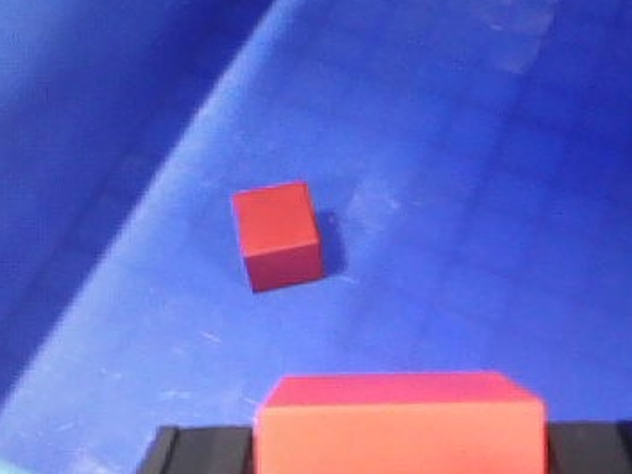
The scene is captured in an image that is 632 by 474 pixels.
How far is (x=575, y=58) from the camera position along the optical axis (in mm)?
496

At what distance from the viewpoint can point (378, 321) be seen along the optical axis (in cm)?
41.1

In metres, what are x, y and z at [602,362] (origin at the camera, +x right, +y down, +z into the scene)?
(0.129, 0.057, 0.391)

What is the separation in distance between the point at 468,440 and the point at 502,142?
381mm

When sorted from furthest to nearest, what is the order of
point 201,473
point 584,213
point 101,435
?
point 584,213, point 101,435, point 201,473

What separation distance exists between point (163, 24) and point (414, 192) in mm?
161

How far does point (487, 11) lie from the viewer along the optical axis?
522 mm

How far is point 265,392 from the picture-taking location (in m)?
0.394

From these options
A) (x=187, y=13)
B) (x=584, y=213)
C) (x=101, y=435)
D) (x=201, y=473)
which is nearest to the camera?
(x=201, y=473)

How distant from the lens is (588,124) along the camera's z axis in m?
0.469

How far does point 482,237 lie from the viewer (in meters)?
0.434

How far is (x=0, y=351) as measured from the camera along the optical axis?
16.40 inches

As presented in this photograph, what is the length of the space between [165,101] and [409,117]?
0.438 ft

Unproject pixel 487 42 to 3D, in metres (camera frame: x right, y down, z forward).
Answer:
(0.100, -0.113, 0.508)

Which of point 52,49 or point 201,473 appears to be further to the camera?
point 52,49

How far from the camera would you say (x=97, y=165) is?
0.460 meters

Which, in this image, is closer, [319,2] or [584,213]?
[584,213]

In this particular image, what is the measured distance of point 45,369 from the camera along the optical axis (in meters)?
0.411

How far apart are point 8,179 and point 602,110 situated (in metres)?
0.302

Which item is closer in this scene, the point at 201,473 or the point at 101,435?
the point at 201,473

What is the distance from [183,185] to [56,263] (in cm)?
7.3

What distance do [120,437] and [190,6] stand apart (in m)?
0.241

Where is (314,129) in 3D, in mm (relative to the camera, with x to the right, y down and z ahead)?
(-1, -58, 480)
